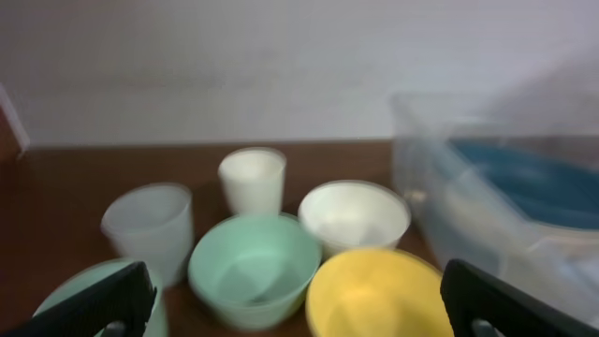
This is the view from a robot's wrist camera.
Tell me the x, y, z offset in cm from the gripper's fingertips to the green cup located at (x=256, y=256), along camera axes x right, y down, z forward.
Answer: [-4.8, 6.3, 24.2]
